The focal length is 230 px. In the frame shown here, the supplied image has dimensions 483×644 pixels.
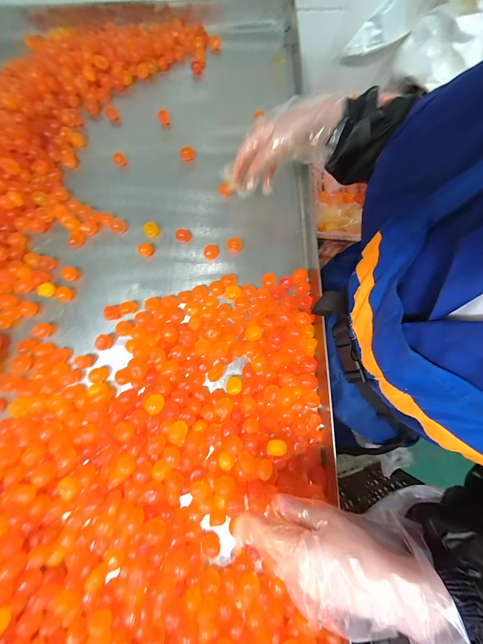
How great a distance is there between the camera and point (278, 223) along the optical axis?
432 mm

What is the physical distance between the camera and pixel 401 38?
0.645 meters

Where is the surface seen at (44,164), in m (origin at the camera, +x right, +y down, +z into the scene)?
(-0.386, -0.309, 0.430)

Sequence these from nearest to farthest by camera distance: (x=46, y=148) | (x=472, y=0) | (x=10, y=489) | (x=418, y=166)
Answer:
(x=418, y=166) → (x=10, y=489) → (x=46, y=148) → (x=472, y=0)

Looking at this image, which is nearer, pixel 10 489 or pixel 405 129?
pixel 405 129

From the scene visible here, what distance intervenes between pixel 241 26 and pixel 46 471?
0.945 metres

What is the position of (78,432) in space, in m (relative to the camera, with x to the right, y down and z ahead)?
(-0.244, 0.163, 0.343)

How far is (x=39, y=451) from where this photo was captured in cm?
32.3

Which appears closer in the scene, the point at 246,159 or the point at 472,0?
the point at 246,159

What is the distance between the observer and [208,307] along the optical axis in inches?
15.02

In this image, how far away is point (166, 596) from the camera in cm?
29.1

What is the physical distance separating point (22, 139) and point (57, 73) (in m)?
0.206

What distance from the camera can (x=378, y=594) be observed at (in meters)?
0.186

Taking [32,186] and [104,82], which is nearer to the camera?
[32,186]

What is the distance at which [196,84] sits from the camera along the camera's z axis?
491 mm

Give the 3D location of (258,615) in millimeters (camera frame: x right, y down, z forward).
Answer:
(21, 365, 301)

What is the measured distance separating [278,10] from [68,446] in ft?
3.117

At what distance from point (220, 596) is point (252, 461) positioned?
16.7cm

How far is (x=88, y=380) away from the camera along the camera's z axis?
357 millimetres

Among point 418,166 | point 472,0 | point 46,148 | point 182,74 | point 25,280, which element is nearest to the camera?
point 418,166

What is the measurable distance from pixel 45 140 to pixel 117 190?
0.189 metres

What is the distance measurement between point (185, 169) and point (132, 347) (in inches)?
14.44

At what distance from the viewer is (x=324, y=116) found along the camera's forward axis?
0.946 ft
